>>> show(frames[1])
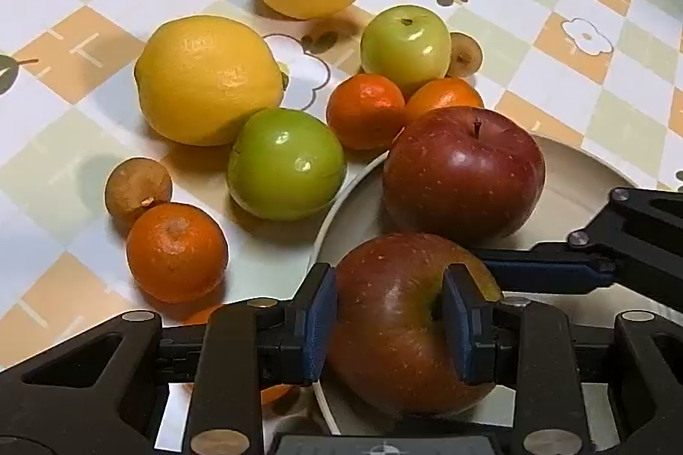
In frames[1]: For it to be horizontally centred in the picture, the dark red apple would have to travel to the left.
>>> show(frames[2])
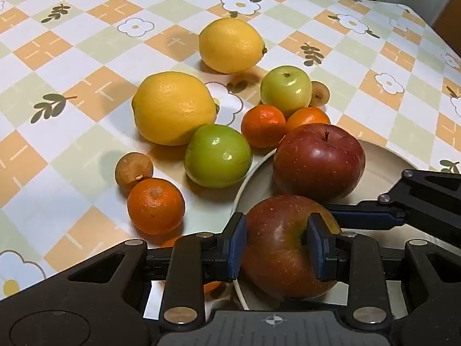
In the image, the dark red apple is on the right.
